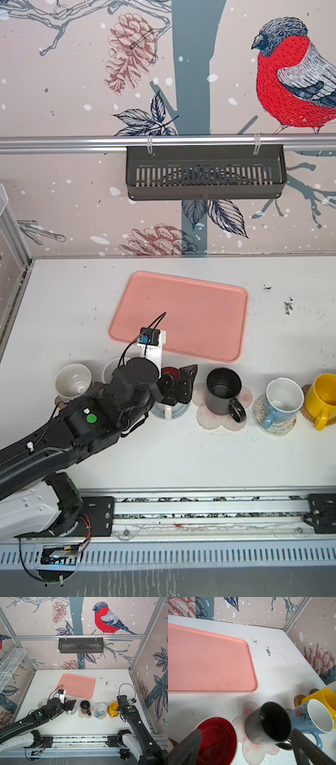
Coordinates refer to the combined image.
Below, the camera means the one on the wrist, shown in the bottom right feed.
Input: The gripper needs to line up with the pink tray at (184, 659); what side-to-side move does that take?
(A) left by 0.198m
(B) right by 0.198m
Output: (A)
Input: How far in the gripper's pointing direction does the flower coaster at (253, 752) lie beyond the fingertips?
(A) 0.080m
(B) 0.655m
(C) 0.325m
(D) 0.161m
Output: (A)
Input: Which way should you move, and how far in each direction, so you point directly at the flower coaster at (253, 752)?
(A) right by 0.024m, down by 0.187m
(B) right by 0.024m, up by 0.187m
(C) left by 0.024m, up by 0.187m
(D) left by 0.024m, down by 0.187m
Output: (A)
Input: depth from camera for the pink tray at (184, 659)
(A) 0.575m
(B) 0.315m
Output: (B)
